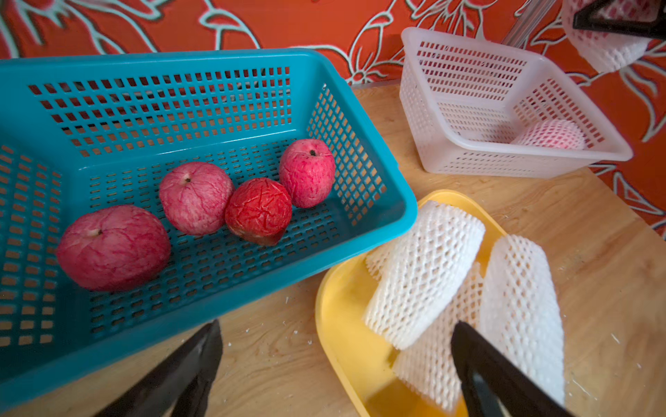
Please estimate the fingertips' distance from the teal basket at (180,101). ~11.9 inches
By how much should the gripper move forward to bring its tips level with the yellow tray at (346,318)? ~4.4 inches
How far must I translate sideways so my jaws align with the yellow tray at (346,318)? 0.4 inches right
